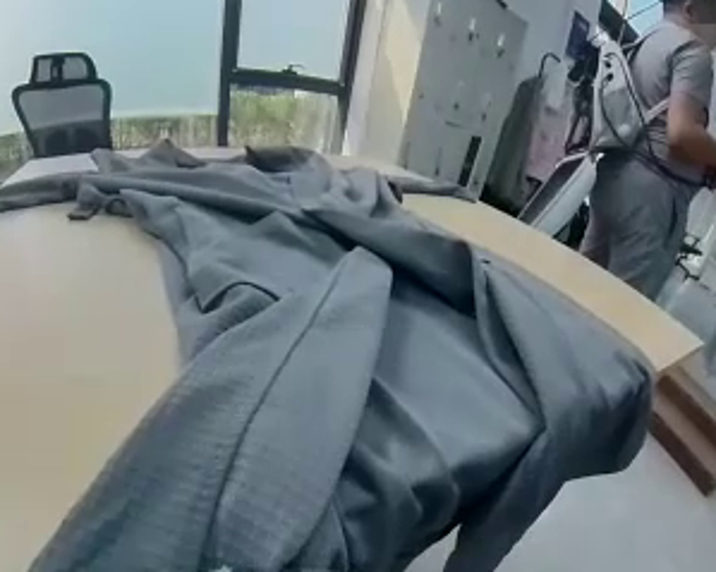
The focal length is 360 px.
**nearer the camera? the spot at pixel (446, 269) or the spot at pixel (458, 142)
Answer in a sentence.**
The nearer one is the spot at pixel (446, 269).

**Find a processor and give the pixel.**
I can't answer that: there isn't a processor in the photo.

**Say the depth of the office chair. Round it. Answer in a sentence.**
It's 142 centimetres away.

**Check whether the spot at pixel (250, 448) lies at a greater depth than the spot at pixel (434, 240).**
No

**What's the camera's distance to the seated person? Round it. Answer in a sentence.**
I can't spot any seated person.

